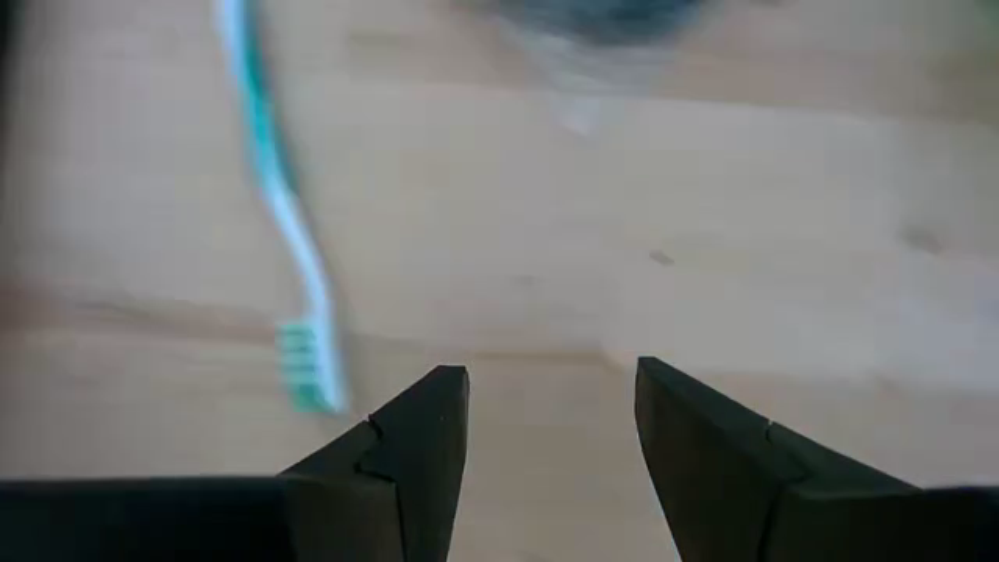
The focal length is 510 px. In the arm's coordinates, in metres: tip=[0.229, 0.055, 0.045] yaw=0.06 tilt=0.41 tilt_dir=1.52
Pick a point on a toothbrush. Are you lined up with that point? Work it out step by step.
Toothbrush: pixel (306, 336)
Going straight down, the gripper lands at: (523, 352)
Gap right in the image ≈ -0.077 m
Gap up in the image ≈ 0.006 m
Image right, in the arm's axes = (cos(yaw), sin(yaw)) = (cos(0.06), sin(0.06)) = (0.998, 0.060)
Image up, in the arm's axes = (-sin(yaw), cos(yaw)) = (-0.060, 0.998)
Move = gap right × image right + gap up × image up = -0.077 × (0.998, 0.060) + 0.006 × (-0.060, 0.998) = (-0.077, 0.001) m
Goal = tip + move = (0.229, 0.055) + (-0.077, 0.001) = (0.152, 0.056) m
Distance to move = √((-0.077)² + 0.001²) = 0.077 m
Lined up (within 0.02 m)? 0.077 ≥ 0.02, so no
